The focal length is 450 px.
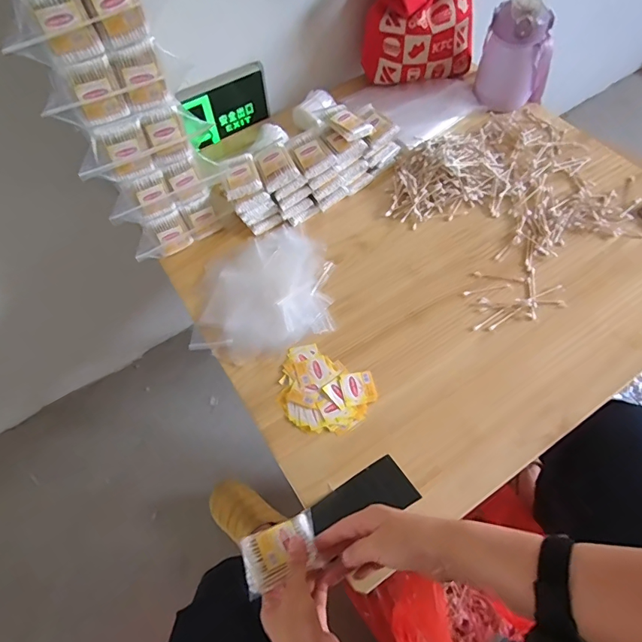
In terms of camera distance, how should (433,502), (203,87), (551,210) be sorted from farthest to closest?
(203,87) → (551,210) → (433,502)

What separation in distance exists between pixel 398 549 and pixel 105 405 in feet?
3.207

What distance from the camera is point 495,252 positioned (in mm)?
694

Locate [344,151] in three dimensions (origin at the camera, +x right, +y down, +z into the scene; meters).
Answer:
(0.038, -0.273, 0.717)

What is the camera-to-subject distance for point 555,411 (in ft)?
1.883

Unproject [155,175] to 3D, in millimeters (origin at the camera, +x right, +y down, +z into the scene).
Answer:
(-236, -207, 634)

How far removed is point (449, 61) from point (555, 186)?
0.341 metres

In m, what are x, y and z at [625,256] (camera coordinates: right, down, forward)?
(0.466, -0.098, 0.681)

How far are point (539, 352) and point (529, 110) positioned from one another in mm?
539

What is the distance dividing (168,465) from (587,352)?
928 mm

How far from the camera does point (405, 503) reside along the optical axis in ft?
1.731

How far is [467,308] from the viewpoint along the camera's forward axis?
2.135 ft

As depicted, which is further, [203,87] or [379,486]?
[203,87]

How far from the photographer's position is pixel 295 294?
65.8 centimetres

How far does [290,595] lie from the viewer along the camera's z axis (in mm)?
445

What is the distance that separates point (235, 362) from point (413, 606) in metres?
0.437

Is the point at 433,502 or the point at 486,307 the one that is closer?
the point at 433,502

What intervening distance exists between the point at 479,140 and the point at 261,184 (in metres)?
0.395

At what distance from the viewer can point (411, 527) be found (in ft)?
1.344

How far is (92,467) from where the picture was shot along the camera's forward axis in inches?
42.00

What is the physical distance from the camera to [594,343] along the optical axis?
61.3cm

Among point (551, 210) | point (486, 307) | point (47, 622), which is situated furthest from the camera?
point (47, 622)

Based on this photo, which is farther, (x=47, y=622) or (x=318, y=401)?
(x=47, y=622)
